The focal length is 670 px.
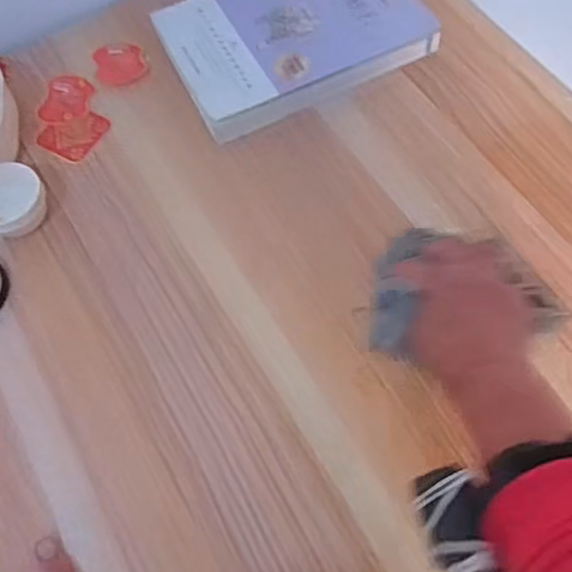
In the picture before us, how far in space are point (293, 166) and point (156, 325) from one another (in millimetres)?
184

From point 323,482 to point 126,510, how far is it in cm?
13.9

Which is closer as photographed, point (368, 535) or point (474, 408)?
point (474, 408)

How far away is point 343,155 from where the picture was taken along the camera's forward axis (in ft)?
1.96

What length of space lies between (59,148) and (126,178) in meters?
0.08

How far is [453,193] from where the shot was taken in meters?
0.57

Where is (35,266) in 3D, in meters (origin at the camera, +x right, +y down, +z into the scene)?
(-0.212, -0.017, 0.578)

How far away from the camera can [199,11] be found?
66.5 cm

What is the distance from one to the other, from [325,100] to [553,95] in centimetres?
21.5

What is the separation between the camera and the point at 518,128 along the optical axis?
0.59 meters

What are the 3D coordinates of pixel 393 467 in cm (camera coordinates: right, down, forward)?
(7.7, 12.8, 48.6)

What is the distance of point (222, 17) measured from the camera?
655 millimetres

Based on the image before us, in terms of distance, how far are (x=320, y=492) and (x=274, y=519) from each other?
3.7cm

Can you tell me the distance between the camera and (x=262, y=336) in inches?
21.05

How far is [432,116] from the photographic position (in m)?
0.61

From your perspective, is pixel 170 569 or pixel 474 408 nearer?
pixel 474 408

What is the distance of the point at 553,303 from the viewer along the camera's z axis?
0.52 metres

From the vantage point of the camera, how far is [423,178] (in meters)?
0.58

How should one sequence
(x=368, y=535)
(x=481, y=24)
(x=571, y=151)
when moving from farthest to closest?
(x=481, y=24)
(x=571, y=151)
(x=368, y=535)

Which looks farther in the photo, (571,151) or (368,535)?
(571,151)

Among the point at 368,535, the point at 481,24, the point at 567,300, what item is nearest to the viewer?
the point at 368,535

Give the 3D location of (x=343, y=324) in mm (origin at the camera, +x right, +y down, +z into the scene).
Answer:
(46, 30, 532)

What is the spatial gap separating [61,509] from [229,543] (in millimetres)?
122
